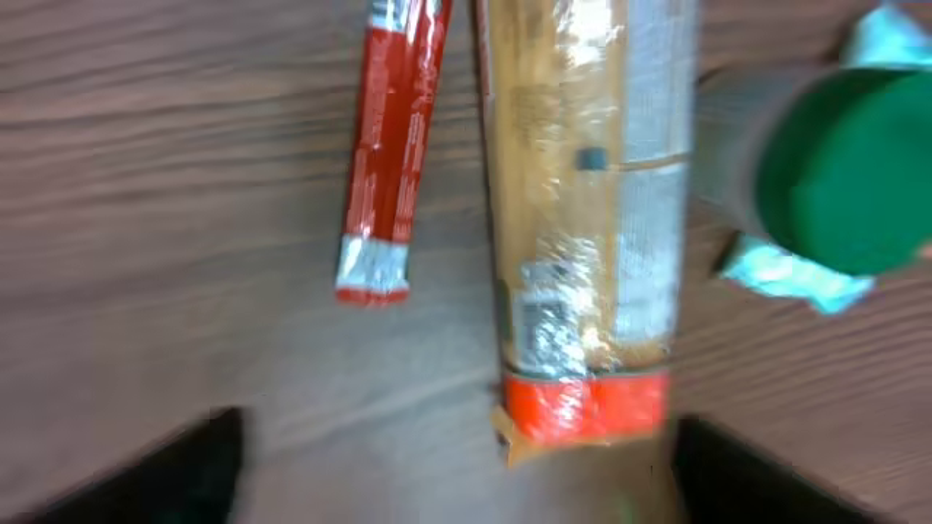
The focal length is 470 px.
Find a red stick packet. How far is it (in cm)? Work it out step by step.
Position in the image: (386, 146)
Edge pixels: (354, 145), (424, 155)
Span in pixels = √((424 − 354)² + (155 − 145)²) = 71 px
Actual span ≈ 2.8 cm
Distance from the camera = focal length × actual span / span in pixels = 470 × 2.8 / 71 = 18.5 cm
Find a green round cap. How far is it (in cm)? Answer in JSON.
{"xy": [852, 168], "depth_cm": 14.1}
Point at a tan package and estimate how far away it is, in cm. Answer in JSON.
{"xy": [590, 220], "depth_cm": 18.9}
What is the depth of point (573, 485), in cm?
29.7
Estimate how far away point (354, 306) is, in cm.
22.6
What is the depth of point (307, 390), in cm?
24.0
